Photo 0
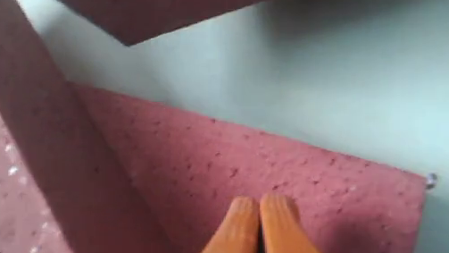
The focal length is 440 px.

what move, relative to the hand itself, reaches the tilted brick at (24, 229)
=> Left by 2.4 inches, up by 0.1 inches, back by 0.2 inches
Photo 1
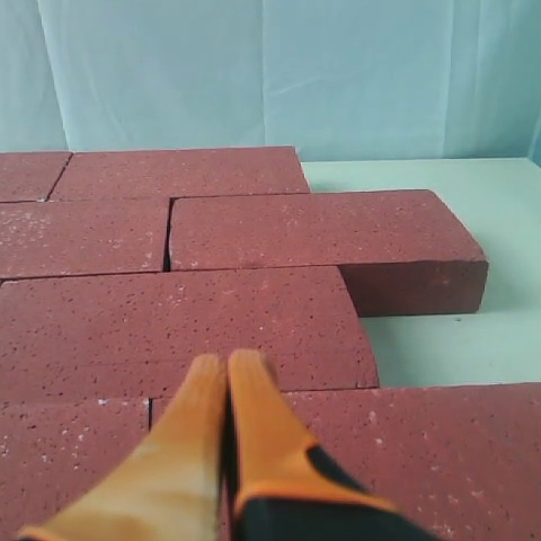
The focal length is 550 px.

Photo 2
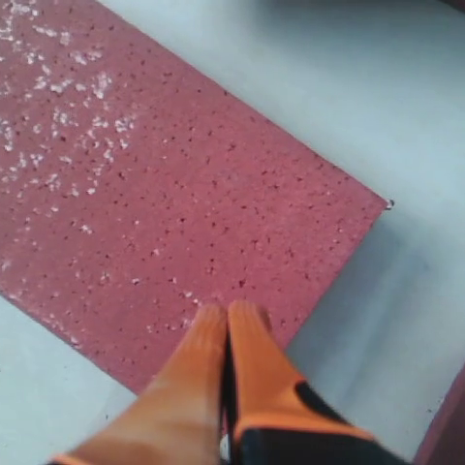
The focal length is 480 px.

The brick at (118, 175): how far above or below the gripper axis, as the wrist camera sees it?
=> Up by 0.8 inches
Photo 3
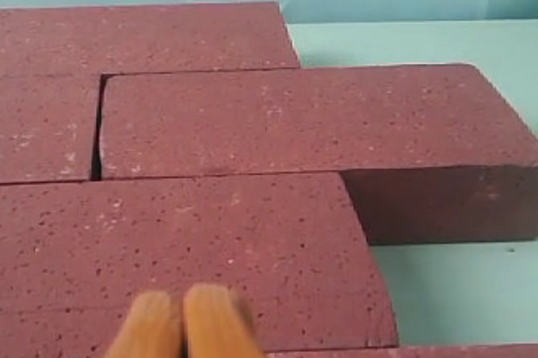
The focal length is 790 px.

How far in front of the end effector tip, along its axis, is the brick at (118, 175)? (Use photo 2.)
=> Roughly 3.2 inches
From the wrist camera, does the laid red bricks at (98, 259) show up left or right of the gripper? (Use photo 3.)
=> Left
